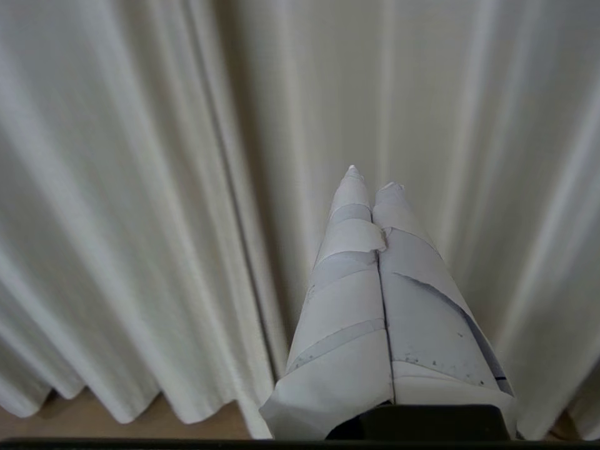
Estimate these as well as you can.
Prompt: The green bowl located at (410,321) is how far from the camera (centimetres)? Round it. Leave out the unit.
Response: Not in the image

